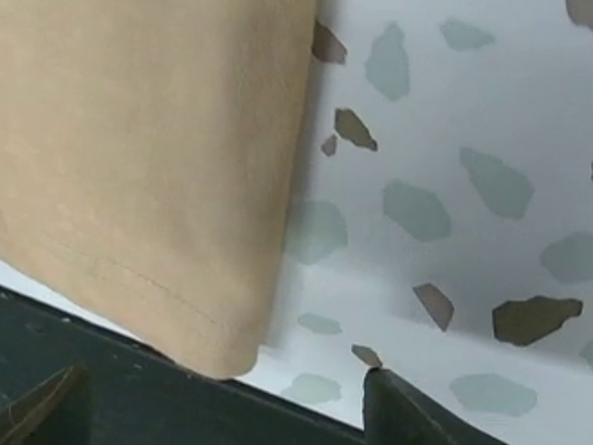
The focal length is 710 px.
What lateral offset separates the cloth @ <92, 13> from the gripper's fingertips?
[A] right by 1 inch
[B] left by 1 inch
B
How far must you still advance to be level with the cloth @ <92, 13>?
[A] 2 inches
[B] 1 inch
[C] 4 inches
A
